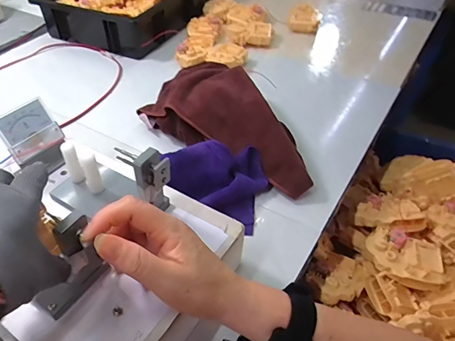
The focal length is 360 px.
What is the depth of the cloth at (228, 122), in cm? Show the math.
Edge pixels: (146, 105), (310, 188)
True size ≈ 28.0 cm
Apparent size = √((310 − 146)² + (188 − 105)²) = 184 px
Depth = focal length × true size / apparent size = 360 × 28.0 / 184 = 54.8 cm
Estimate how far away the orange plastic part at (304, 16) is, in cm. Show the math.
Edge pixels: (288, 19), (321, 19)
True size ≈ 7.9 cm
Apparent size = 321 − 288 = 33 px
Depth = focal length × true size / apparent size = 360 × 7.9 / 33 = 86.2 cm
